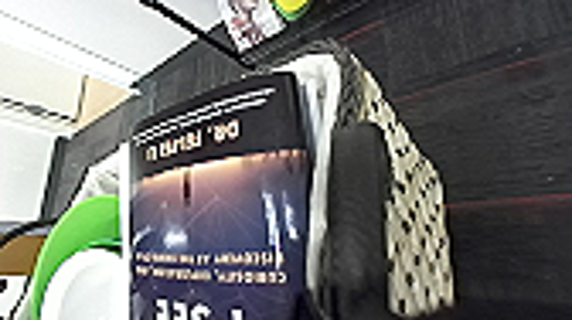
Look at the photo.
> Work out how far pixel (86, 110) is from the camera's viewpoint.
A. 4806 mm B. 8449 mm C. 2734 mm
C
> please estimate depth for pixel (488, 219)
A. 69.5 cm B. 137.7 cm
A
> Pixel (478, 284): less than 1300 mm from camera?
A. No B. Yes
B
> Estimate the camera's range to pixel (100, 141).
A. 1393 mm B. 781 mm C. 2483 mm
C
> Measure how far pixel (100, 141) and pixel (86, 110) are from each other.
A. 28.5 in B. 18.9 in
B
